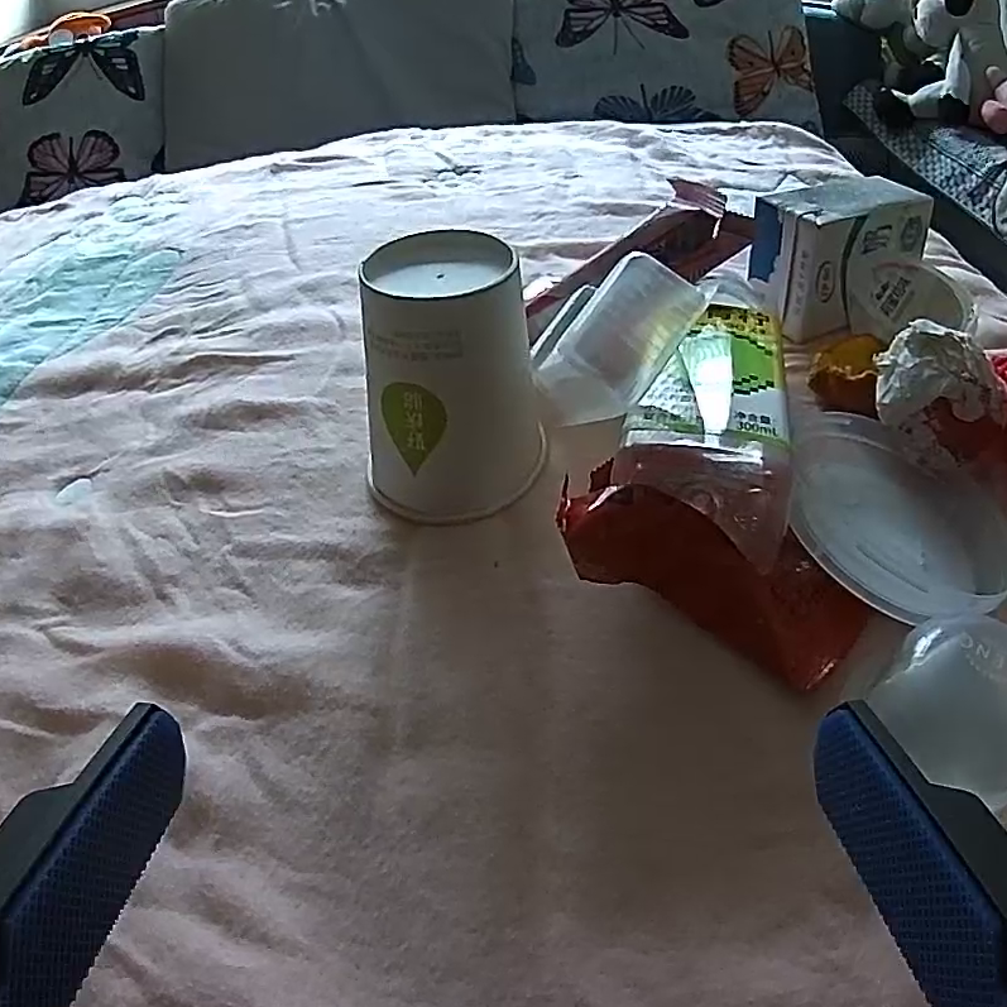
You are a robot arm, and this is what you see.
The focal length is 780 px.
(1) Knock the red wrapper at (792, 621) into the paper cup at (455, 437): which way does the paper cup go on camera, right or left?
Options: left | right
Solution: left
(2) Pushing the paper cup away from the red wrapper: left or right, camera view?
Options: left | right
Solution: left
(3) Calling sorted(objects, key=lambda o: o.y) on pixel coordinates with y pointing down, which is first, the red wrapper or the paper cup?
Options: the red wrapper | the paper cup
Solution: the paper cup
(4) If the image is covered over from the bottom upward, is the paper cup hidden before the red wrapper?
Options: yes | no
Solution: no
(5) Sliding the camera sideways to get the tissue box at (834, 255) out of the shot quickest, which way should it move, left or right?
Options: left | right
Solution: left
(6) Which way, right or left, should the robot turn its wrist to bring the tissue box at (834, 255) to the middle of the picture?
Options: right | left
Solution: right
